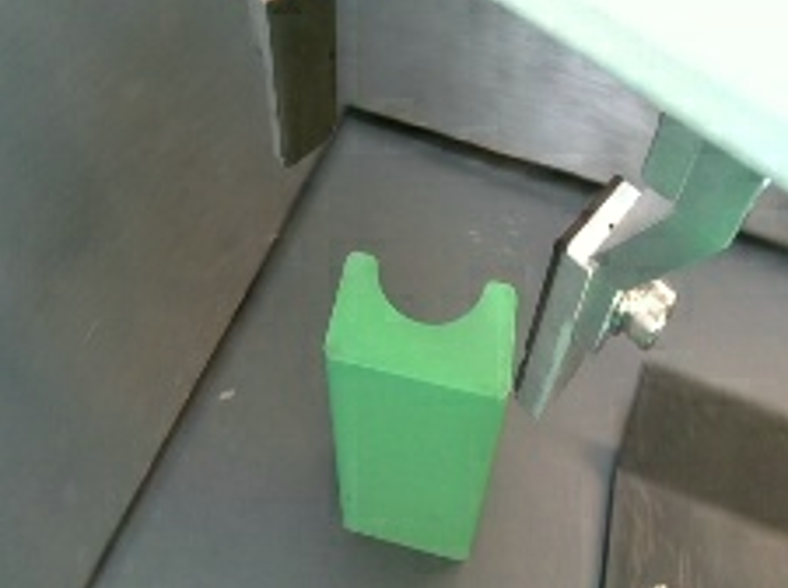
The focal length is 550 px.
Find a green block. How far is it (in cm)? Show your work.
Pixel: (418, 411)
Edges: (330, 389), (501, 426)
Size in pixels = √((501 - 330)² + (426 - 389)²) = 175 px
Actual size ≈ 5.7 cm
Distance from the camera = focal length × actual size / size in pixels = 550 × 5.7 / 175 = 17.9 cm
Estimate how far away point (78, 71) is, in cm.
25.5
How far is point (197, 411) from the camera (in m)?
0.281
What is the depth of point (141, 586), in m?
0.241
